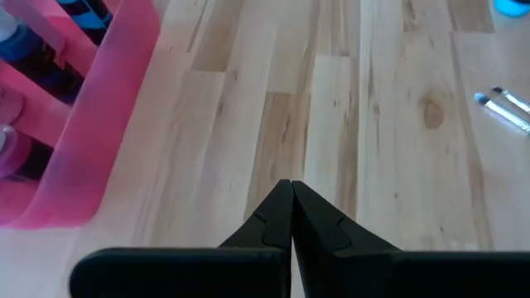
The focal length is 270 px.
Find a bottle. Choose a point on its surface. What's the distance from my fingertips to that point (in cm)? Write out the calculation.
Where the fingertips would meet: at (291, 198), depth ≈ 11.0 cm
Bottle: at (26, 52), depth ≈ 21.2 cm
Forward = object depth - fingertip depth = 21.2 - 11.0 = 10.2 cm
Right of the fingertips ≈ -20.2 cm
Down from the fingertips ≈ -9.8 cm
Straight-line distance = √(forward² + right² + down²) = √(10.2² + (-20.2)² + (-9.8)²) = 24.7 cm
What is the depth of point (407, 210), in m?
0.208
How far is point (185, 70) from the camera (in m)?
0.277
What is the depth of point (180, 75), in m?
0.275
